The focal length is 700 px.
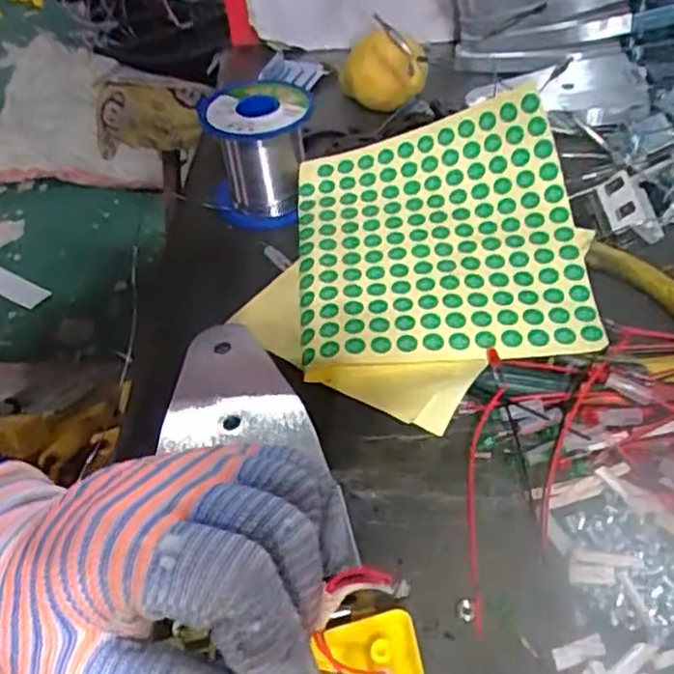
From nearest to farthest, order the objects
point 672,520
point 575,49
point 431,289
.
point 672,520, point 431,289, point 575,49

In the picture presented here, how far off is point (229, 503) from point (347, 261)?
0.195m

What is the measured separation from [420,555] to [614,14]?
0.431 meters

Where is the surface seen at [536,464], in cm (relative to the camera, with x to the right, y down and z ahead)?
(8.4, 5.4, 29.3)

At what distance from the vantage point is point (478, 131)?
0.384 metres

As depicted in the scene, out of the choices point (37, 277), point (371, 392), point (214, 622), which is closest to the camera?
point (214, 622)

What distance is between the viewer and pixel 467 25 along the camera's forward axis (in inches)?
21.72

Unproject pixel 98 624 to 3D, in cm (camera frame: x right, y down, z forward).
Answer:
(-6.3, 7.6, 18.5)

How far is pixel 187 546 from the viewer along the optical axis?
172 mm

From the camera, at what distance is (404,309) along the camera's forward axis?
338 mm

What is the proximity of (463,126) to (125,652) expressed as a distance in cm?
31.0

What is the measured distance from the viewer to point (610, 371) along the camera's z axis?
303 mm

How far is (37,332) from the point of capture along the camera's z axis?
1598mm

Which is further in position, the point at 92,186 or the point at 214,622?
the point at 92,186

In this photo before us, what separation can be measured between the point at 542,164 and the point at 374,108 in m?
0.185

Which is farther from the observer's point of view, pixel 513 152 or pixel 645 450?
pixel 513 152

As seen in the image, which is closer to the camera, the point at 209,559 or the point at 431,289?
the point at 209,559

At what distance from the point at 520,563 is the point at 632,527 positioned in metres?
0.047

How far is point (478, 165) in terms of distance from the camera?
1.253ft

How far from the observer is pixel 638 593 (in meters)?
0.252

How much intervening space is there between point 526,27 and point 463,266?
0.277m

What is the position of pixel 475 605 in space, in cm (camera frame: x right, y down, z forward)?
(5.0, 9.8, 25.3)

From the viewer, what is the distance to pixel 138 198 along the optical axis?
1.993 meters
